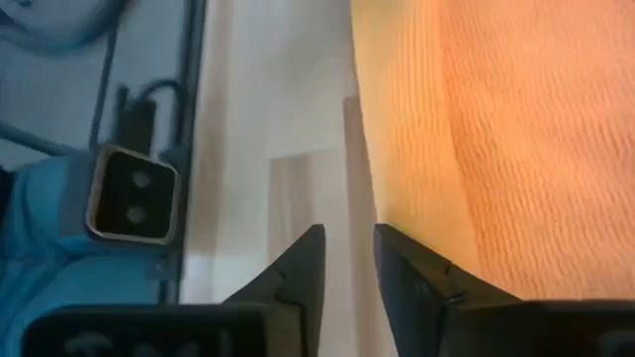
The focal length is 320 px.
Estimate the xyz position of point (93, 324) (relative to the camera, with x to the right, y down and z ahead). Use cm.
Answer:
(-2.4, 1.6, 3.5)

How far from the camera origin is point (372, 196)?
0.152 meters

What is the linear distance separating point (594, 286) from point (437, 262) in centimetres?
7.3

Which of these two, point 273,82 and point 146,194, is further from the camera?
point 273,82

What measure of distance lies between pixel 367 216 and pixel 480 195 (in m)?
0.050

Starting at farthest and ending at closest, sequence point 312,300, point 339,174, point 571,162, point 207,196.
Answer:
point 207,196, point 339,174, point 571,162, point 312,300

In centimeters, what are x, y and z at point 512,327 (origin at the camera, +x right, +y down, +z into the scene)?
(2.6, 2.0, 4.2)

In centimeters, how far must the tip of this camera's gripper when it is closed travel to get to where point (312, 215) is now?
5.4

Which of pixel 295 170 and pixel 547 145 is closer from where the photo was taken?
pixel 547 145

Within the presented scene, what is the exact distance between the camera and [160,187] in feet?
0.565

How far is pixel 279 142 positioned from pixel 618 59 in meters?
0.150

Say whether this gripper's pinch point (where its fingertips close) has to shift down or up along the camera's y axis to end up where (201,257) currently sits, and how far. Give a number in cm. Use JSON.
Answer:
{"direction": "down", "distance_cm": 2.5}

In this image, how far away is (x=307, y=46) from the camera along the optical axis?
191 mm

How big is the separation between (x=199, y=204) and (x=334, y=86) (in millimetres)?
104

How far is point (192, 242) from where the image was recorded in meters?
0.186

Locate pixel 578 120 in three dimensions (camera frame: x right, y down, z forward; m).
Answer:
(0.097, -0.022, 0.119)

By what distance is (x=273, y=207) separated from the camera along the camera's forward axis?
172 mm

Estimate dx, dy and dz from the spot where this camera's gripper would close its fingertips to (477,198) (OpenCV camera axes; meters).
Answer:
(0.049, -0.012, 0.010)

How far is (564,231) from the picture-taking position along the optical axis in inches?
4.38

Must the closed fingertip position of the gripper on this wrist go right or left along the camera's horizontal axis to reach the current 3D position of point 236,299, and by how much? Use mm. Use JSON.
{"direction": "left", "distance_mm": 25}

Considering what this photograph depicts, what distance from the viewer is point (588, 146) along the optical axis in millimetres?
115

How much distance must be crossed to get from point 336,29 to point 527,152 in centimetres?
12.2

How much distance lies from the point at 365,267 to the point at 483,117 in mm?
80

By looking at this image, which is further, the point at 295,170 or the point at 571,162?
the point at 295,170

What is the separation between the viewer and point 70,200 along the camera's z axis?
15.0cm

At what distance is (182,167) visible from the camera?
20.3 centimetres

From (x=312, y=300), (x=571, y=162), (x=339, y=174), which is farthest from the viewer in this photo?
(x=339, y=174)
